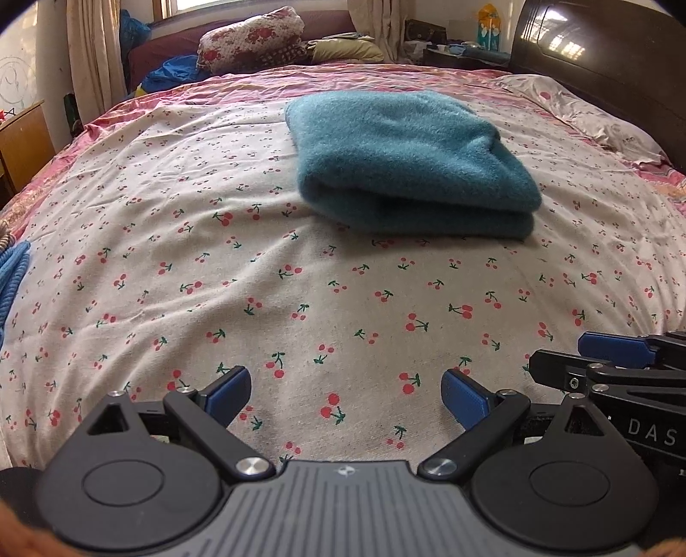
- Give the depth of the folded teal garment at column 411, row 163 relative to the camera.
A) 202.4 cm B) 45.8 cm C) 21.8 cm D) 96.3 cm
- C
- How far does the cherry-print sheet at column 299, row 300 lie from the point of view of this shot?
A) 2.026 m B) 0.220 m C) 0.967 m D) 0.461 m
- B
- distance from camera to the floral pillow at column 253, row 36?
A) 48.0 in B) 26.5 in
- A
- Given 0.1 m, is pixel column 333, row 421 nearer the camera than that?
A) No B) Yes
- A
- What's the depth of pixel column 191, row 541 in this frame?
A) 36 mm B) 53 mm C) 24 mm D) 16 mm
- A
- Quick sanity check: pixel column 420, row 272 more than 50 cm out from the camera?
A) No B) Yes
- A
